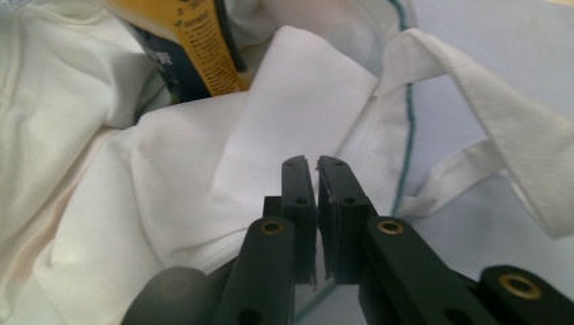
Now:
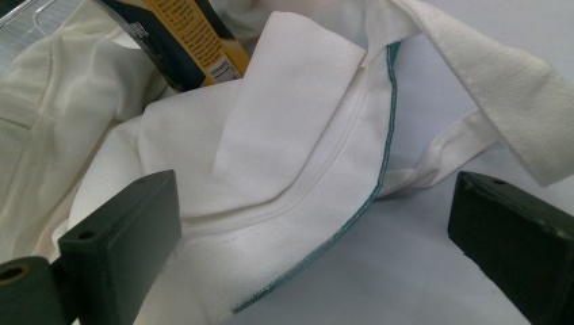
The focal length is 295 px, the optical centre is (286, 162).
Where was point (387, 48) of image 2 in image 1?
[409, 86]
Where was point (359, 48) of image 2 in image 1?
[373, 76]
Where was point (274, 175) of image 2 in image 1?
hidden
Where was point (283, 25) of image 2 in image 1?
[295, 42]
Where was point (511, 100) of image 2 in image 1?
[534, 157]
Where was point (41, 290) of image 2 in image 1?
on the gripper
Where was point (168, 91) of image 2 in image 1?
[164, 94]
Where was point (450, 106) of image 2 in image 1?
[450, 133]
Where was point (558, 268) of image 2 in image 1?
on the gripper
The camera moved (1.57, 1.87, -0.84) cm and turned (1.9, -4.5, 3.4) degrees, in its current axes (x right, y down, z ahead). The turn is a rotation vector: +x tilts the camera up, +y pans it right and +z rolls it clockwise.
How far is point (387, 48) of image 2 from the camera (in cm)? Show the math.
Match in image 1: (409, 86)
Lens distortion: small
Without the rotation = (409, 86) rotated by (-1.9, 4.5, -3.4) degrees = (431, 86)
Shift in x = 431 − 387 = 44 px
Pixels from centre = 431 − 286 = 145 px
Depth = (focal length × move right − pixels from centre × move ahead) ÷ shift = (295 × 1.57 − 145 × (-0.84)) ÷ 44 = (463.15 − (-121.8)) ÷ 44 = 584.95 ÷ 44 = 13.3 cm
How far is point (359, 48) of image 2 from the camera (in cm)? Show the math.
Match in image 1: (373, 76)
Lens distortion: small
Without the rotation = (373, 76) rotated by (-1.9, 4.5, -3.4) degrees = (393, 79)
Shift in x = 393 − 359 = 34 px
Pixels from centre = 393 − 286 = 107 px
Depth = (focal length × move right − pixels from centre × move ahead) ÷ shift = (295 × 1.57 − 107 × (-0.84)) ÷ 34 = (463.15 − (-89.88)) ÷ 34 = 553.03 ÷ 34 = 16.3 cm
